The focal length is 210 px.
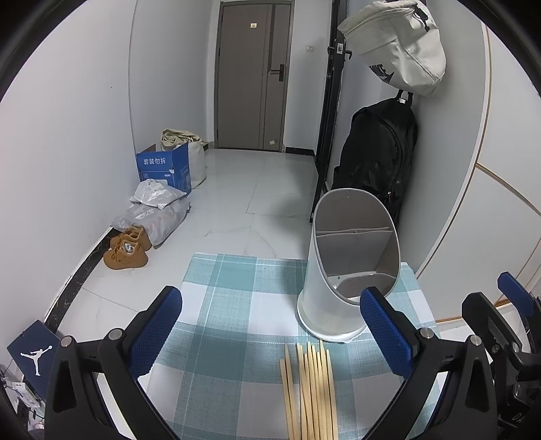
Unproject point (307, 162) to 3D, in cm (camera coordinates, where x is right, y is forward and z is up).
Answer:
(40.3, 214.4, 73.7)

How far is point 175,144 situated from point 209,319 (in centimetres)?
138.1

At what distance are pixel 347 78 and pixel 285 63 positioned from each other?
1235 millimetres

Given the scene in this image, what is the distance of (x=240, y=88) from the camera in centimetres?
196.4

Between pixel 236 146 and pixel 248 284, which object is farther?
pixel 236 146

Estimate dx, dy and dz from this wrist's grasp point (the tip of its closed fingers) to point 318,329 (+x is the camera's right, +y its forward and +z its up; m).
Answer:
(0.064, 0.120, -0.095)

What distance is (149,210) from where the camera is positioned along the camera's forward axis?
1.016m

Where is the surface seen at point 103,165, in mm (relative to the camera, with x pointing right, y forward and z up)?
(-875, 796, 347)

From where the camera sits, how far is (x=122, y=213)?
999 mm

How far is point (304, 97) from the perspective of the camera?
1.985 m

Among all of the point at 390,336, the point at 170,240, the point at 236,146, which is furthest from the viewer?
the point at 236,146

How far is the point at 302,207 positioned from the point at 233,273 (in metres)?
1.090

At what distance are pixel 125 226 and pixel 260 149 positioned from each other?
1.920m

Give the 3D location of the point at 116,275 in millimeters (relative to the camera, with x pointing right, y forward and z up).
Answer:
(-733, 785, -210)

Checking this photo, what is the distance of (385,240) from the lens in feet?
0.755

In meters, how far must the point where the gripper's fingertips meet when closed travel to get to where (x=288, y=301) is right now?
0.198

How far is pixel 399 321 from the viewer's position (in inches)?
2.75

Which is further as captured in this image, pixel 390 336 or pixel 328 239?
pixel 328 239

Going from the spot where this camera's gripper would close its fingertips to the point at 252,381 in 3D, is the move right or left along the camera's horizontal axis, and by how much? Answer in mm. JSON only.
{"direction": "left", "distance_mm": 21}

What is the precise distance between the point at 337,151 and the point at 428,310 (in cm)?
112.8

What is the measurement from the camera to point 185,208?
1.168 meters

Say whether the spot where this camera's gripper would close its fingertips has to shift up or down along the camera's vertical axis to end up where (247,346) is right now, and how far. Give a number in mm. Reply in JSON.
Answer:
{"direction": "down", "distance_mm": 117}

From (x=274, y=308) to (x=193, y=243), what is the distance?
2.712 ft

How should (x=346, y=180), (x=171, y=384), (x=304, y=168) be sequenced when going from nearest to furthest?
(x=171, y=384) < (x=346, y=180) < (x=304, y=168)

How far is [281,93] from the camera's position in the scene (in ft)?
6.491

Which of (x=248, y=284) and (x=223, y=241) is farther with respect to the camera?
(x=223, y=241)

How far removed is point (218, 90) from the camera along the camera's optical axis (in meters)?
1.984
